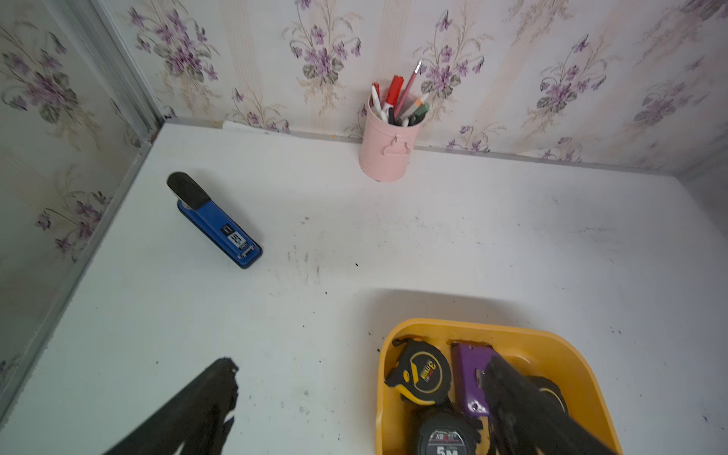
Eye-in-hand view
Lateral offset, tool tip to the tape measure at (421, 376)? The lateral move that lines the hand up with the tape measure at (421, 376) is 69 millimeters right.
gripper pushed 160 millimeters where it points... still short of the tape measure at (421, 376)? Nope
